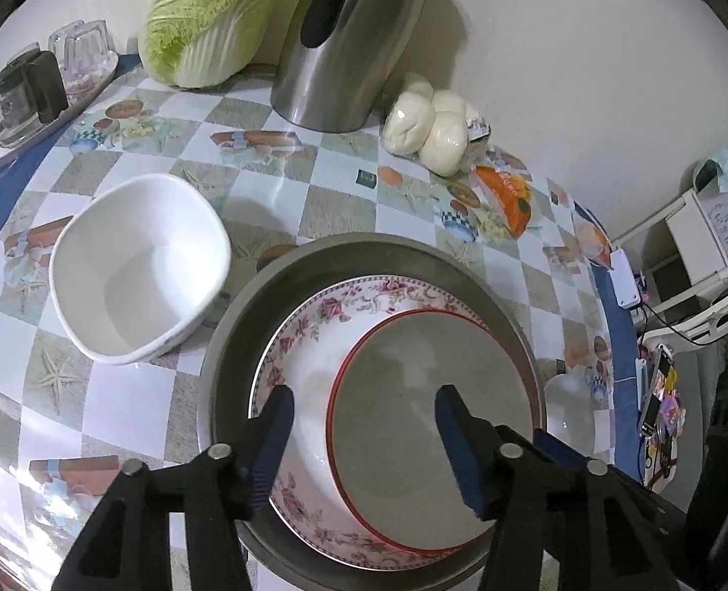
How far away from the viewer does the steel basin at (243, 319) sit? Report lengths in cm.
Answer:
14.8 cm
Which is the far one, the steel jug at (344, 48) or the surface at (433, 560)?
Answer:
the steel jug at (344, 48)
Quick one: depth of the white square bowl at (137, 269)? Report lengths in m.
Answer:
0.183 m
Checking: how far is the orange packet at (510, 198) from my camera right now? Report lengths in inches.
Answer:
13.5 in
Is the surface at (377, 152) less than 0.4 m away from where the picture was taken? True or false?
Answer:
true
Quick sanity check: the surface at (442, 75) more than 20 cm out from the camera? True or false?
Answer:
true
